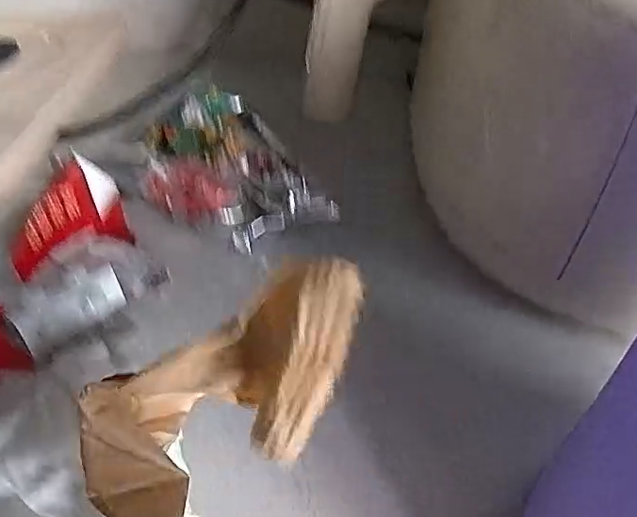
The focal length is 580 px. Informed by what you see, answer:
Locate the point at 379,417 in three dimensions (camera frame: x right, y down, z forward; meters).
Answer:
(0.023, 0.055, 0.199)

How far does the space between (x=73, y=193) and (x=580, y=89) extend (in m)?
0.20

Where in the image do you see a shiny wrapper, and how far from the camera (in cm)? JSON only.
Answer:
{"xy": [222, 166], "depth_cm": 21.9}

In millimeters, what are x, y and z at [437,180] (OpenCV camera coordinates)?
(56, -37, 264)

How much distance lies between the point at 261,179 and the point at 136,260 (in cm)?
6.2

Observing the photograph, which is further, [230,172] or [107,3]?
[107,3]

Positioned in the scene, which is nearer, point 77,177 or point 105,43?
point 77,177

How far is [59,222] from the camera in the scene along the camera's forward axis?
0.22 meters

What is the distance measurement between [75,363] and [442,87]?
193 mm

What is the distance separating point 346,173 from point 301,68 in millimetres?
126

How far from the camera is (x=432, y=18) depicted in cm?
25.6

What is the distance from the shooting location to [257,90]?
1.169ft

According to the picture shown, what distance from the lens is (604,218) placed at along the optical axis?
0.20m

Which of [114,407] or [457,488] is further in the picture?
[457,488]

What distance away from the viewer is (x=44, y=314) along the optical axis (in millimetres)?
182

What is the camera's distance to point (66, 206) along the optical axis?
22.1 cm

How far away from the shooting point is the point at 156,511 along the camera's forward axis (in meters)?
0.10

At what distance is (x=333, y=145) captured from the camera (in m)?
0.32

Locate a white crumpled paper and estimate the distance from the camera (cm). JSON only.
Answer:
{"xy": [33, 457], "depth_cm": 15.7}
